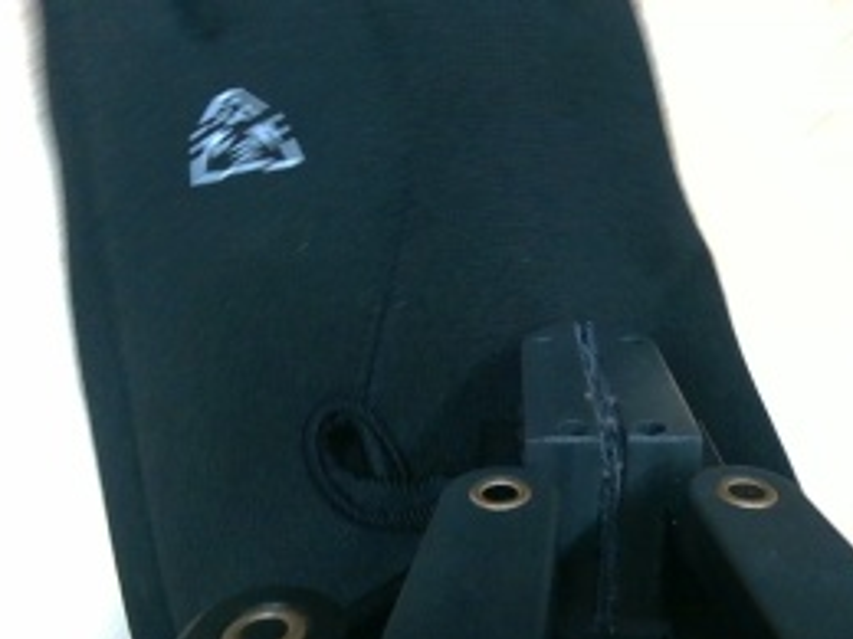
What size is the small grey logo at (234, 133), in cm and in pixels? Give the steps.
Physical size ≈ 2.0 cm
Opposite edges: (190, 142), (283, 124)
Apparent size = √((283 − 190)² + (142 − 124)²) = 95 px
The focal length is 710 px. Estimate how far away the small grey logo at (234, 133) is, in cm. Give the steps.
Depth = focal length × physical size ÷ apparent size = 710 × 2.0 ÷ 95 = 14.9 cm
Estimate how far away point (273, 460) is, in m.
0.136
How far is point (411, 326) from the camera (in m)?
0.151
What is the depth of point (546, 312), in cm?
15.0
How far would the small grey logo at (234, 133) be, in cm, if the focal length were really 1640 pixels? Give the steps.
Depth = focal length × physical size ÷ apparent size = 1640 × 2.0 ÷ 95 = 34.5 cm
